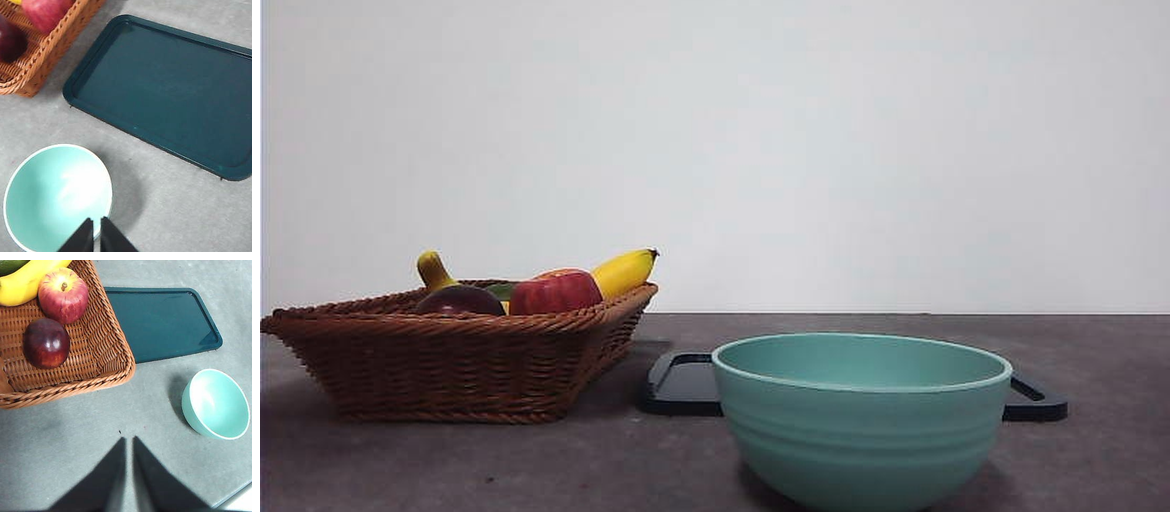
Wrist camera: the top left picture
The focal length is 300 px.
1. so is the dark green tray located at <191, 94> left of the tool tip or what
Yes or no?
no
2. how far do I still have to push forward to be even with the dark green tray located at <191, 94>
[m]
0.274
